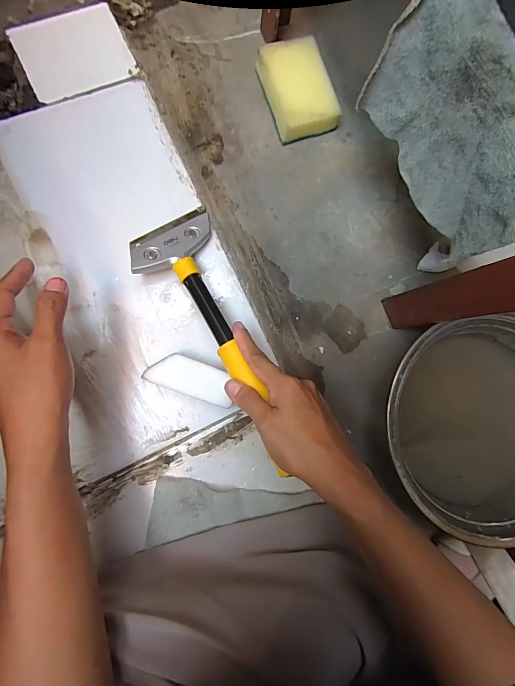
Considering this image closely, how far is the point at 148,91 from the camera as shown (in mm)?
395

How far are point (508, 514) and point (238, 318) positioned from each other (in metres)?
0.35

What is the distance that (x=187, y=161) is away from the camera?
15.57 inches

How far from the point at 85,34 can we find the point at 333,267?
1.275 feet

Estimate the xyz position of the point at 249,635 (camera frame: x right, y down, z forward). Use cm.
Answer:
(-0.7, 24.4, 28.3)

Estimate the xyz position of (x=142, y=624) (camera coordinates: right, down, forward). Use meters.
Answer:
(-0.090, 0.221, 0.266)

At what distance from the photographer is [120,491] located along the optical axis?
1.178ft

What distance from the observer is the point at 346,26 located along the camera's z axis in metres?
0.42

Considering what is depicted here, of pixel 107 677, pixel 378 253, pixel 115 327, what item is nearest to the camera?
pixel 107 677

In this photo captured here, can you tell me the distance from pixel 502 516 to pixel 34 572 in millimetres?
425

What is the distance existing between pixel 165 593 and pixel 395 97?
1.483 ft

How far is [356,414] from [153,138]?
1.312 feet

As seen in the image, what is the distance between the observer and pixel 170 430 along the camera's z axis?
37.2cm

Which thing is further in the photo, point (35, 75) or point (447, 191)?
point (35, 75)

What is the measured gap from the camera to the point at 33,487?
9.05 inches

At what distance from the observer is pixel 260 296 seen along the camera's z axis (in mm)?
398

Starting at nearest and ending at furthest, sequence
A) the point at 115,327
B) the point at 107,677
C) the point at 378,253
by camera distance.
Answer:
the point at 107,677
the point at 115,327
the point at 378,253

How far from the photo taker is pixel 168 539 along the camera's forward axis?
1.179 feet

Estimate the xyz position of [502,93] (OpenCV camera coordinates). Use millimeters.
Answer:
(146, -149, 202)

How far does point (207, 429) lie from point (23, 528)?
18.5 cm

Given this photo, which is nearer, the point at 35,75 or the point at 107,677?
the point at 107,677

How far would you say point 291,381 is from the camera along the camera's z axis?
28.3 centimetres

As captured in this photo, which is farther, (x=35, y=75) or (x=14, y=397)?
(x=35, y=75)
